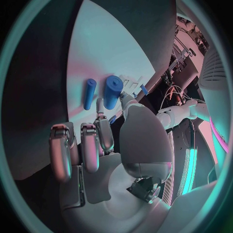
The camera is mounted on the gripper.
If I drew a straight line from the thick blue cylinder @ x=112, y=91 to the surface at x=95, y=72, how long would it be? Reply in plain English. 3.8 centimetres
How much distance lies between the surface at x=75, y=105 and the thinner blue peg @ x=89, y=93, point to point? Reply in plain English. Just about 4.3 centimetres.
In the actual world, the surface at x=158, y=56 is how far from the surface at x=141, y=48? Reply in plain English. That's roughly 13.9 centimetres.
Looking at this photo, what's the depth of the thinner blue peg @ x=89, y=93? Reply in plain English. That's 8.9 centimetres.
